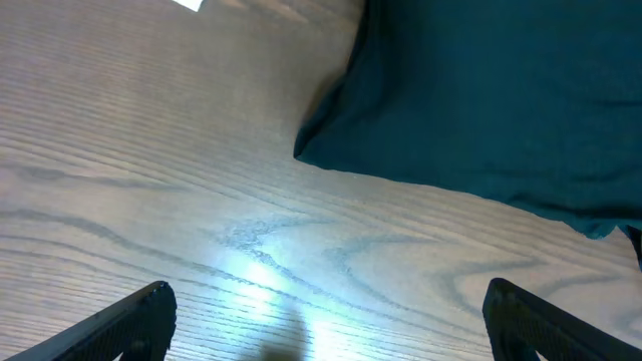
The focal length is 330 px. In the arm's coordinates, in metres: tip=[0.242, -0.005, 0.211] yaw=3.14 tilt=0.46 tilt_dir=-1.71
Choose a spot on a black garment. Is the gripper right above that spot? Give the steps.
Black garment: at (483, 105)
Where the gripper would land: (307, 216)
Offset right in the image ≈ 0.171 m
Offset up in the image ≈ 0.109 m
Image right, in the arm's axes = (cos(yaw), sin(yaw)) = (cos(3.14), sin(3.14)) = (-1.000, 0.002)
Image up, in the arm's axes = (-sin(yaw), cos(yaw)) = (-0.002, -1.000)
Move = offset right × image right + offset up × image up = 0.171 × (-1.000, 0.002) + 0.109 × (-0.002, -1.000) = (-0.171, -0.109) m
New position = tip + move = (0.242, -0.005) + (-0.171, -0.109) = (0.071, -0.114) m
Length of the move = √((-0.171)² + (-0.109)²) = 0.203 m
Lined up (within 0.02 m)? 0.203 ≥ 0.02, so no
